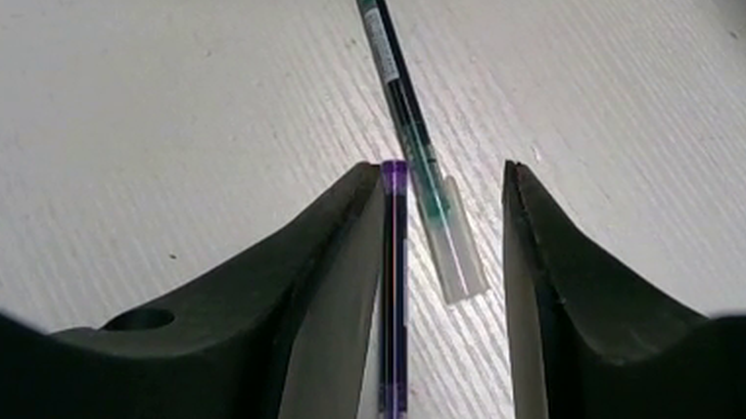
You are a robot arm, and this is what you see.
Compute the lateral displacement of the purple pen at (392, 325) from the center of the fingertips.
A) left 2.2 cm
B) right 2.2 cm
A) left 2.2 cm
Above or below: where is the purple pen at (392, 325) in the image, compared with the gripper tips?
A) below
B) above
A) below
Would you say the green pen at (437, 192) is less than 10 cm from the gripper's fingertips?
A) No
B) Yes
A) No
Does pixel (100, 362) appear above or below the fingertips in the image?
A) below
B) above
A) below
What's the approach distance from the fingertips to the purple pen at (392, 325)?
2.3 cm
